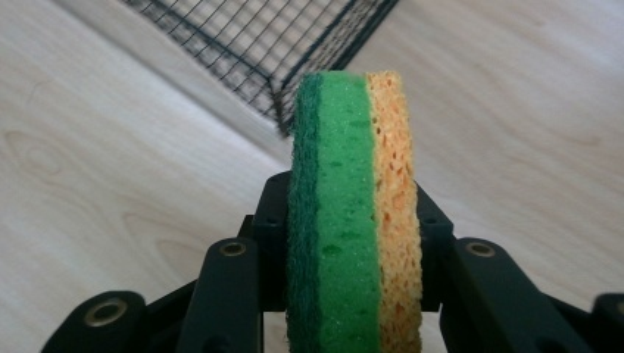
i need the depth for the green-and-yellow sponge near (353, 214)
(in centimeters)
Depth: 6.5 cm.
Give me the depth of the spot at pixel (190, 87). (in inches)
Close to 8.7 in.
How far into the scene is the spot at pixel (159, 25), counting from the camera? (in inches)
I'd say 8.9 in.
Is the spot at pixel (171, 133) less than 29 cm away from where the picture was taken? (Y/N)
Y.
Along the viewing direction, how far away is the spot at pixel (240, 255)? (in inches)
It's about 2.8 in away.
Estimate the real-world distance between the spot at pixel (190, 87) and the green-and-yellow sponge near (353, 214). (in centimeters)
19.3 cm
